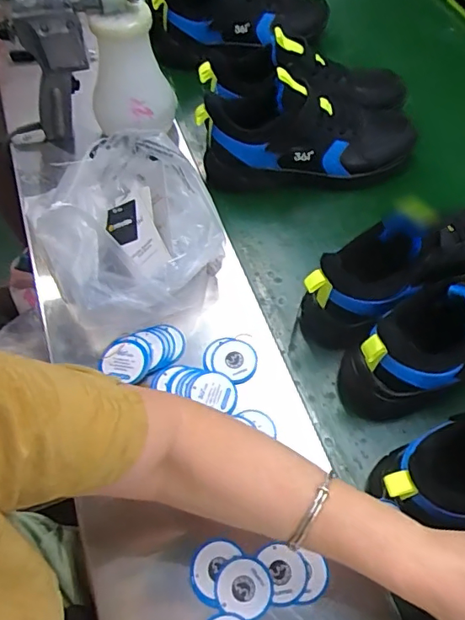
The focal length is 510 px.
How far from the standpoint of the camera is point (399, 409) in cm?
53.5

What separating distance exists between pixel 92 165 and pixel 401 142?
40.2cm

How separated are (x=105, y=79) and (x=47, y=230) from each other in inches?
8.38

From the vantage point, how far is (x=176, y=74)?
795 millimetres

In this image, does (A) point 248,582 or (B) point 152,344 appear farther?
(B) point 152,344

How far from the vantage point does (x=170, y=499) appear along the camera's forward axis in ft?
1.226

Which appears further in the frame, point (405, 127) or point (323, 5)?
point (323, 5)

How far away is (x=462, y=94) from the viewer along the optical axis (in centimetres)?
81.9

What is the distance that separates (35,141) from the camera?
2.311 feet

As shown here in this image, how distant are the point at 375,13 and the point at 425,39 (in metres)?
0.098

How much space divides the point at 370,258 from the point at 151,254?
23.3cm

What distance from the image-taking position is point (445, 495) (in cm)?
41.0

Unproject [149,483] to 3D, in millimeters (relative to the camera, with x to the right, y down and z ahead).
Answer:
(-60, 125, 369)

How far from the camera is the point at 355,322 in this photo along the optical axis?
1.780ft

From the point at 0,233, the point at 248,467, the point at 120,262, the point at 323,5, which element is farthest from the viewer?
the point at 0,233

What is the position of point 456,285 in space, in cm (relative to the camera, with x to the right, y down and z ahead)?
(20.5, -2.3, 46.7)

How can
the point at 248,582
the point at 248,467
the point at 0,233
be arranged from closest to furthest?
the point at 248,467
the point at 248,582
the point at 0,233

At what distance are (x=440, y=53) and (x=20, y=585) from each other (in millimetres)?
959

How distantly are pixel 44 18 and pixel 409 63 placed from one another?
610 mm

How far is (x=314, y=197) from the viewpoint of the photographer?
68.0 centimetres

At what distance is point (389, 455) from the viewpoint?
0.500 metres

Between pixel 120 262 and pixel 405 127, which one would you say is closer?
pixel 120 262

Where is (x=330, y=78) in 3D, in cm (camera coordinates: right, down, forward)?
(13.1, -30.9, 68.4)
